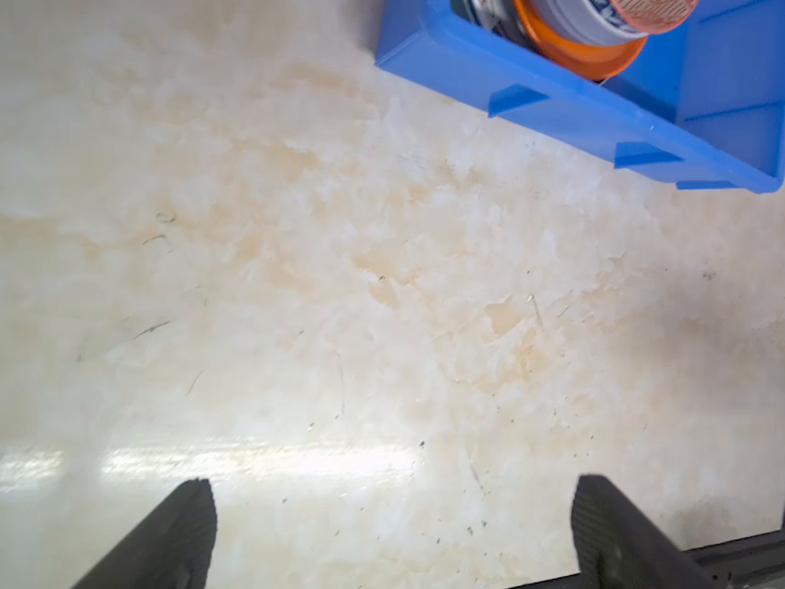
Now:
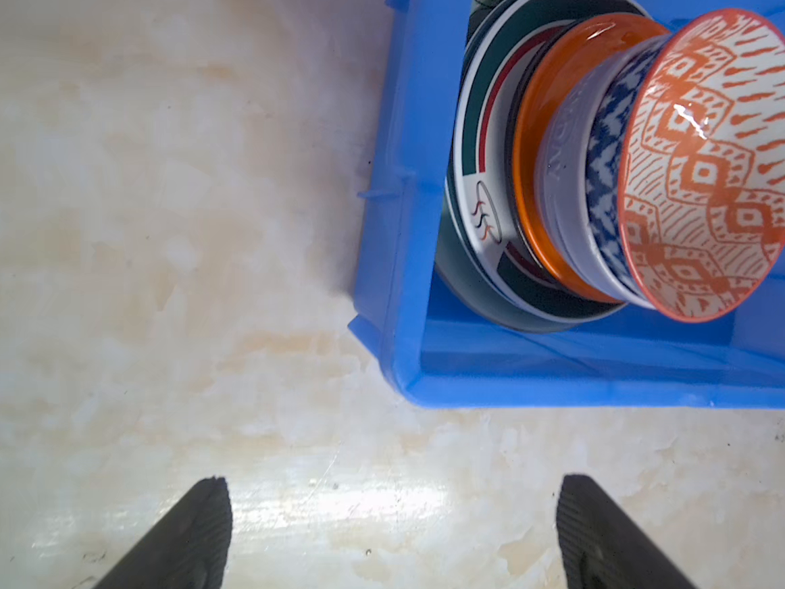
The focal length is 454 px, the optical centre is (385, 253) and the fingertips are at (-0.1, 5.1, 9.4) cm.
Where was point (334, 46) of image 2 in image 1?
out of view
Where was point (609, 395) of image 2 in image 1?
[577, 87]
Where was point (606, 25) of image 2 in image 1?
out of view
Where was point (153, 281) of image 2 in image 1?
out of view
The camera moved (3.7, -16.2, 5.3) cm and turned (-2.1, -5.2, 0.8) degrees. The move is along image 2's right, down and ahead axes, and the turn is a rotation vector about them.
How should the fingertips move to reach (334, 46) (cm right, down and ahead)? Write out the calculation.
Same point in image 1: out of view, so can't triangulate
Depth: about 23.9 cm
Right of the camera: about -2.7 cm
Down from the camera: about -10.2 cm
Offset = (right, down, depth) - fingertips = (-2.7, -10.2, 23.9) - (-0.1, 5.1, 9.4) = (-2.6, -15.3, 14.5) cm
Between the fingers? no
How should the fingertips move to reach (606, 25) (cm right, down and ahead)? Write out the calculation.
Same point in image 1: out of view, so can't triangulate
Depth: about 23.6 cm
Right of the camera: about 11.5 cm
Down from the camera: about -11.1 cm
Offset = (right, down, depth) - fingertips = (11.5, -11.1, 23.6) - (-0.1, 5.1, 9.4) = (11.6, -16.2, 14.2) cm
Between the fingers? no
